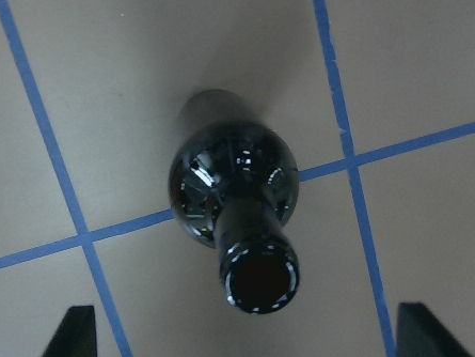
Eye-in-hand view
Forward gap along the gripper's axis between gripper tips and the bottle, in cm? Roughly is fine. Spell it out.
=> nine centimetres
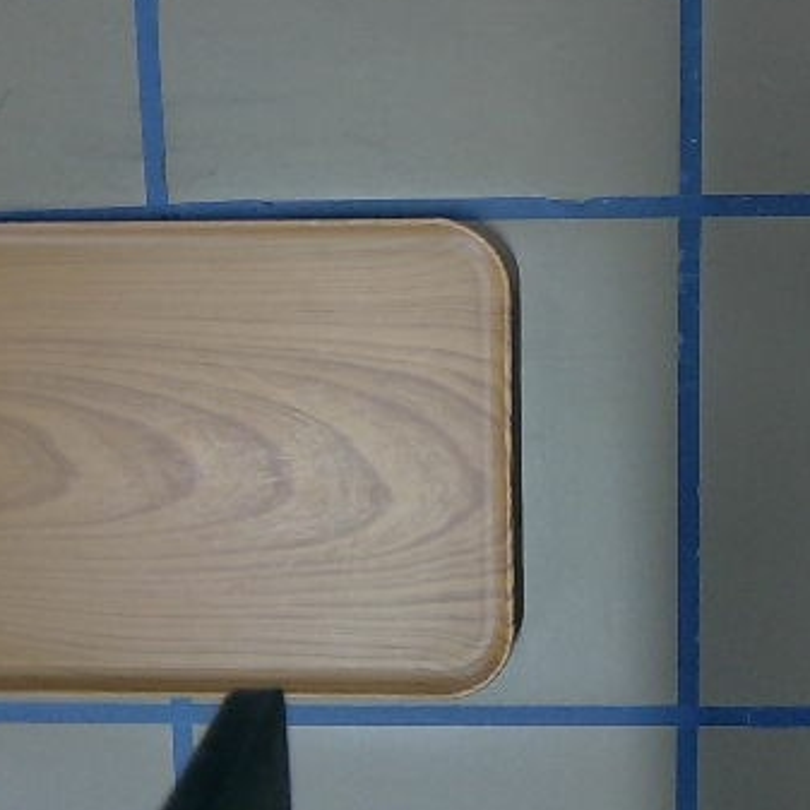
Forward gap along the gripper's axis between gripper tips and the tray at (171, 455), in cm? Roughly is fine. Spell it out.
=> thirty-six centimetres
